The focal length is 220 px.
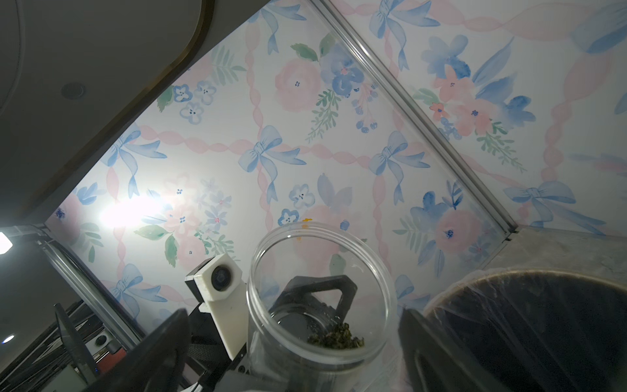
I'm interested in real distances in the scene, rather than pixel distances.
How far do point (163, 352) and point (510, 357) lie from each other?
1.279ft

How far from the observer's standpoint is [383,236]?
2.162 feet

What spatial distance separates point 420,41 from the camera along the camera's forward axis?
19.93 inches

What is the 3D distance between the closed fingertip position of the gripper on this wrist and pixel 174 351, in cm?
4.9

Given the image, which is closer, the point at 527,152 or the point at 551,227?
the point at 527,152

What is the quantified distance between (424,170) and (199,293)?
68.5 cm

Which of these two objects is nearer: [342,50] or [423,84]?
[423,84]

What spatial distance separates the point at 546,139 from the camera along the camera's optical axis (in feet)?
1.438

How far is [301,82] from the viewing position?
64.4 cm

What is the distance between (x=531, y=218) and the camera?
0.587 metres

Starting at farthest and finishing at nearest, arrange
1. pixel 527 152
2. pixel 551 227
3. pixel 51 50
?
pixel 51 50 > pixel 551 227 > pixel 527 152

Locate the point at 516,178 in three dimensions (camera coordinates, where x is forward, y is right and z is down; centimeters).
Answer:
(54.5, 54.0, -4.2)

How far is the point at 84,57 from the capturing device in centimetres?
134.3

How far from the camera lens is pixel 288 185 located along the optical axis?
0.631 meters

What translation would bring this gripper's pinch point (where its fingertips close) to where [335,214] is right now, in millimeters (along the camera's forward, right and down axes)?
(551, 104, -2)

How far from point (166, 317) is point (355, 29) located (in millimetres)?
942

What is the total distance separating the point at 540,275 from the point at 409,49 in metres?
0.520

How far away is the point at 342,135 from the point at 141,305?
0.739 meters

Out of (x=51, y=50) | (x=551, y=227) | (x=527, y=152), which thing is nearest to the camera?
(x=527, y=152)

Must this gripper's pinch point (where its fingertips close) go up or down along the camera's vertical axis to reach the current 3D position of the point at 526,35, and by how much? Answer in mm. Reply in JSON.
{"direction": "up", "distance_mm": 299}

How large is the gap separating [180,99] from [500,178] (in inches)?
34.87

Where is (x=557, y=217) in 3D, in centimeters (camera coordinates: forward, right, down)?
(52.9, 62.3, 4.8)

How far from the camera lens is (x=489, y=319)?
0.269 m

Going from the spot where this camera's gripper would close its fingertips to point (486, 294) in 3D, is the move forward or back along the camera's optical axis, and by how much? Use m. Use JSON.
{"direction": "forward", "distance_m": 0.172}

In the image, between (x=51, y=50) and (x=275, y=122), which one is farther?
(x=51, y=50)

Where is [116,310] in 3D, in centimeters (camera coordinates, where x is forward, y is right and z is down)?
(61.2, -51.2, 29.7)

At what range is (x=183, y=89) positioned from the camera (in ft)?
1.969
